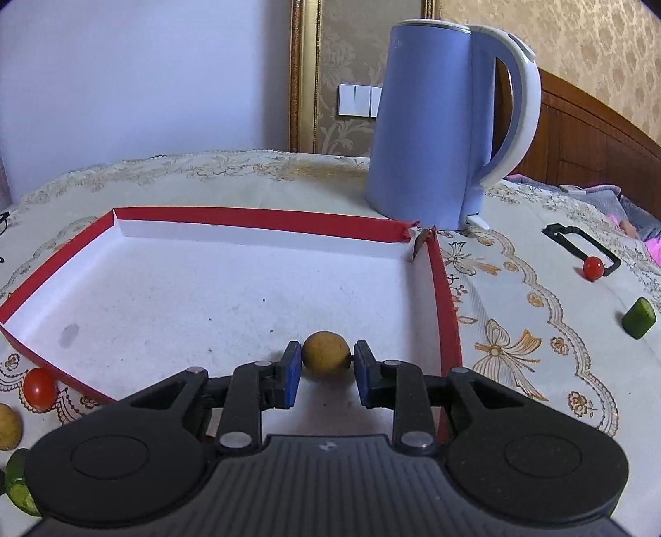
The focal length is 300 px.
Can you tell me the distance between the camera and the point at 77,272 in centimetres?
22.8

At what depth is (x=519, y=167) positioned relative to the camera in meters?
0.790

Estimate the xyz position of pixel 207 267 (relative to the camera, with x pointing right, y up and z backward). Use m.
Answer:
(-0.098, 0.006, -0.244)

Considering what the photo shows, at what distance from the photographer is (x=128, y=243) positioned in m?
0.277

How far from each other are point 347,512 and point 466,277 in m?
0.244

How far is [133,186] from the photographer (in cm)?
42.7

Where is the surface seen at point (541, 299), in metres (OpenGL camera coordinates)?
(0.192, -0.022, -0.227)

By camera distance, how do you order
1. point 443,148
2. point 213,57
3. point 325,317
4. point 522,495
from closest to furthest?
point 522,495, point 325,317, point 443,148, point 213,57

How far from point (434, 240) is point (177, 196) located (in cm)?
34.0

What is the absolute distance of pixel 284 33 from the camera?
67.7 cm

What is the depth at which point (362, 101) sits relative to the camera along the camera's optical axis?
743mm

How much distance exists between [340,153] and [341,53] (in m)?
0.289

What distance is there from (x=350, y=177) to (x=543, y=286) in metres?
0.317

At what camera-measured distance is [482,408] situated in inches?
2.50

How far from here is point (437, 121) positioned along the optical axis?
0.266 m

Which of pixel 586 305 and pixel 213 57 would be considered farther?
pixel 213 57

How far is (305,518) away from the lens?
37 millimetres

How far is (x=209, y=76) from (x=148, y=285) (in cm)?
79.5

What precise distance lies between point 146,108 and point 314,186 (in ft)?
2.418

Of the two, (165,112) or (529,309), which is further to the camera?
(165,112)

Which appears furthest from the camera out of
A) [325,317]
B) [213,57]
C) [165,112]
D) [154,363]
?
[165,112]

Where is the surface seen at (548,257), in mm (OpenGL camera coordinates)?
(257, 20, -290)
